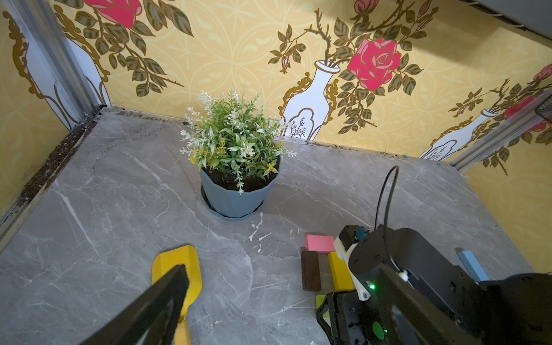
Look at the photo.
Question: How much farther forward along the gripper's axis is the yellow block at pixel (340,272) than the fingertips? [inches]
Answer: Around 6.8 inches to go.

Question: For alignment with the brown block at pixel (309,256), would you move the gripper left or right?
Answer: Right, no doubt.

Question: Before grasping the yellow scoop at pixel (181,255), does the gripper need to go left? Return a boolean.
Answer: true

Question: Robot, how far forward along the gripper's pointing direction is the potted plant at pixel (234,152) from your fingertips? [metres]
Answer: Roughly 0.178 metres ahead of the tips.

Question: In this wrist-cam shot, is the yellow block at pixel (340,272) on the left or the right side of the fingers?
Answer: Easy: right.

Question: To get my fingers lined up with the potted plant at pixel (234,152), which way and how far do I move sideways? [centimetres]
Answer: Close to 5.8 centimetres left.

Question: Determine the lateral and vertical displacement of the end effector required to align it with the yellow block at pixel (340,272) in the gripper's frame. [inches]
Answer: The gripper should go 4.6 inches right and 9.3 inches down.

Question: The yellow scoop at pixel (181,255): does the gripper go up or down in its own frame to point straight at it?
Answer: Shift down.

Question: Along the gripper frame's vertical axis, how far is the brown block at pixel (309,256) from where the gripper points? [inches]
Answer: The up/down offset of the brown block at pixel (309,256) from the tool axis, in the tool frame, is 8.5 inches down.

